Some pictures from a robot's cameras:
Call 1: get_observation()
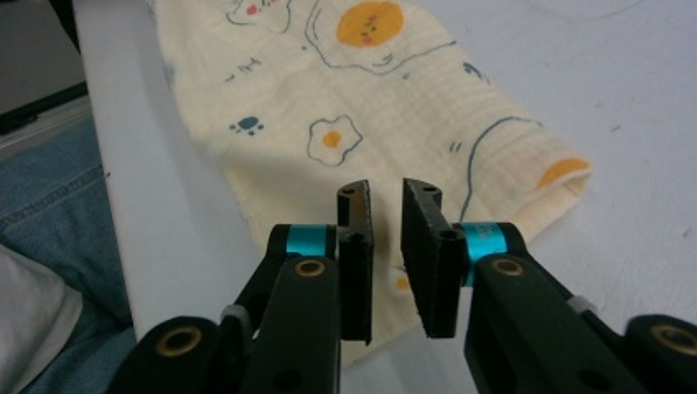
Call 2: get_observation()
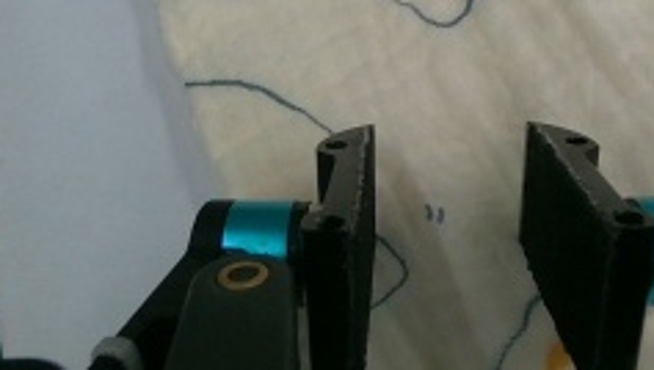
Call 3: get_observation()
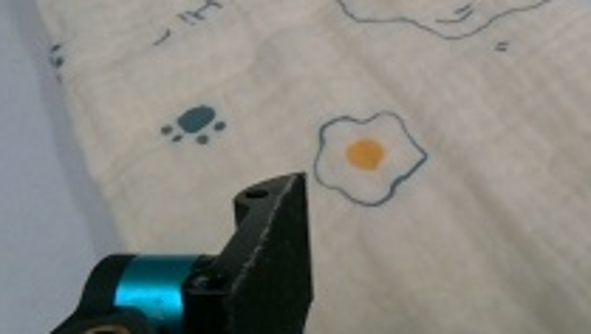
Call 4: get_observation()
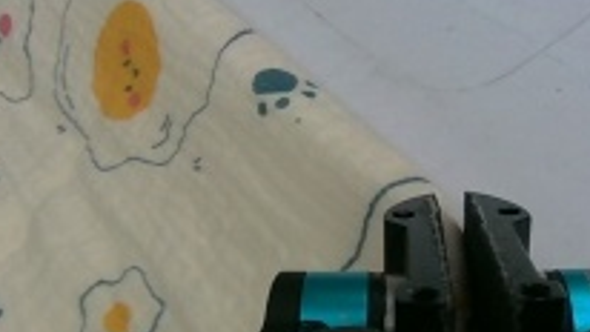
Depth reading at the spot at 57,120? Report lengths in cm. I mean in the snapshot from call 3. about 19.9 centimeters
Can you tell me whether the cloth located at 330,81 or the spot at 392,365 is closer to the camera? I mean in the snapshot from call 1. the spot at 392,365
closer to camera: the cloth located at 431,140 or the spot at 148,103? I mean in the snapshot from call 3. the cloth located at 431,140
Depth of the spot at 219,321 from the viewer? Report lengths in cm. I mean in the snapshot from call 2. about 6.5 centimeters
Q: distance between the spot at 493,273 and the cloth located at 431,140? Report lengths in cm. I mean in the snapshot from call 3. about 4.2 centimeters
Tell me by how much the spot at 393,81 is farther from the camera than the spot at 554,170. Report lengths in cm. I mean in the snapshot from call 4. about 3.7 centimeters
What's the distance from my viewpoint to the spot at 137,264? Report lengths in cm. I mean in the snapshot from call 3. about 8.5 centimeters
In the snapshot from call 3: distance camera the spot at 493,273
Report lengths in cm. about 13.4 centimeters
